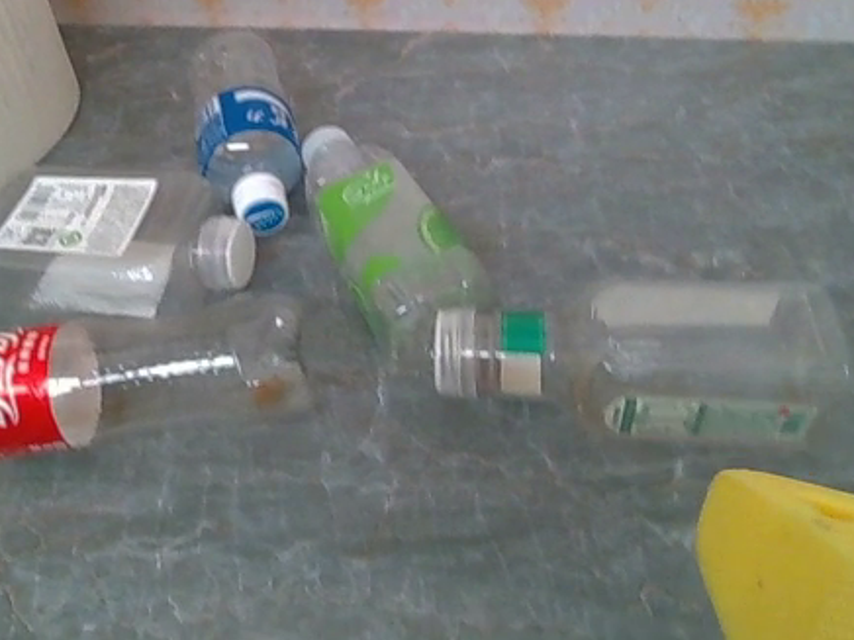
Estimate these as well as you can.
Prompt: Which way, left or right, is the correct direction to pan the camera to centre the blue-labelled bottle at pixel 243,118?
Response: left

Prompt: After a vertical cut through the gripper's center, which piece, right or left, should I keep to get rid of the blue-labelled bottle at pixel 243,118?
Response: right

